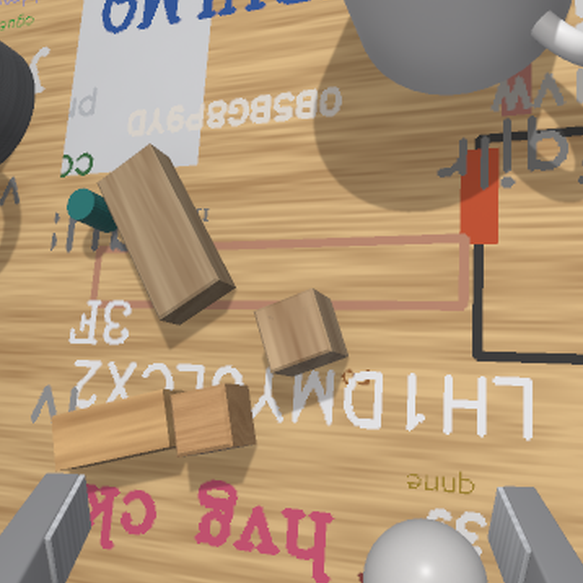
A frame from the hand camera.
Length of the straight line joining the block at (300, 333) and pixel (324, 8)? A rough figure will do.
Approximately 15 cm.
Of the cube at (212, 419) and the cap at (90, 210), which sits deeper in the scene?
The cap.
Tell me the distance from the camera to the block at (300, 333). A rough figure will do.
Approximately 22 cm.
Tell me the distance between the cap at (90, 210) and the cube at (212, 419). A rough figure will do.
Approximately 11 cm.
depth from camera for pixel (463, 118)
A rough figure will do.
Approximately 24 cm.
